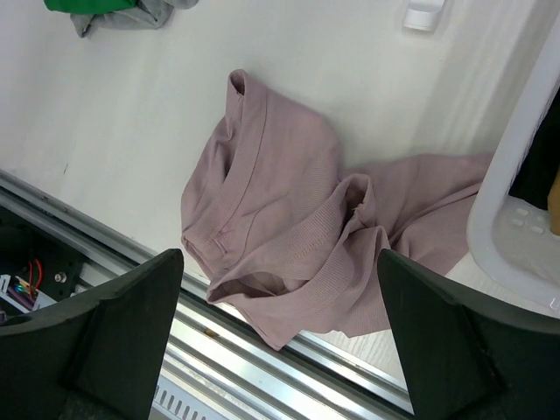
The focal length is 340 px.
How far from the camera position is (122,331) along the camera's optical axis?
0.09 meters

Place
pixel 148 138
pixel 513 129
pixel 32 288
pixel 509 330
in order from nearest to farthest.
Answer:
pixel 509 330 < pixel 513 129 < pixel 148 138 < pixel 32 288

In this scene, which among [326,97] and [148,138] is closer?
[326,97]

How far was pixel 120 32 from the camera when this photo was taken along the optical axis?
426 millimetres

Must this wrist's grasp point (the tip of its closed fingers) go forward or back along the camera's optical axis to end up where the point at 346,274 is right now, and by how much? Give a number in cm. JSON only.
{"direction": "forward", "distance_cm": 10.3}

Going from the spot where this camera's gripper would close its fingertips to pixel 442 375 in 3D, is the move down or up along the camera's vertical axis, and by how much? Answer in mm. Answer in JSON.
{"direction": "down", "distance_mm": 24}

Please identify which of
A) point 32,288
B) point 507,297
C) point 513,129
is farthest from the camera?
point 32,288

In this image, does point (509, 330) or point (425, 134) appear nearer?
point (509, 330)

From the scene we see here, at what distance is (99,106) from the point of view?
17.08 inches

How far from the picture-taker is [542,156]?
0.816ft

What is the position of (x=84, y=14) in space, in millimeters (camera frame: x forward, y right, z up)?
(417, -245, 245)

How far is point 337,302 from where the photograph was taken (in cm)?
25.8

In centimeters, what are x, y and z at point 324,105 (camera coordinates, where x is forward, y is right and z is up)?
(34.5, 4.1, 10.9)

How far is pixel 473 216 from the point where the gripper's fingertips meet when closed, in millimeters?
133

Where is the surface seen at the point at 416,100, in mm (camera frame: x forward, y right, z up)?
(318, 124, 106)

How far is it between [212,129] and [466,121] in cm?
25.7

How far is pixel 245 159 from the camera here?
0.34 m

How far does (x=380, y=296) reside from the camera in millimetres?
280

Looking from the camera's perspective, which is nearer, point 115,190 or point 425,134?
point 425,134

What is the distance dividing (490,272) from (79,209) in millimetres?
458

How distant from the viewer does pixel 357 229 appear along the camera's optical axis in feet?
0.93

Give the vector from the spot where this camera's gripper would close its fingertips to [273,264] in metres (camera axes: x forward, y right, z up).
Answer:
(0.124, -0.006, -0.021)

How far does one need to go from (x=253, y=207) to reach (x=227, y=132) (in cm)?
9.6

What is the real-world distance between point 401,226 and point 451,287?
0.22m

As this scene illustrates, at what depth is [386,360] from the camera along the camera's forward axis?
0.32 metres

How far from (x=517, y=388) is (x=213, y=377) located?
36.6 cm

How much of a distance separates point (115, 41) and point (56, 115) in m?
0.13
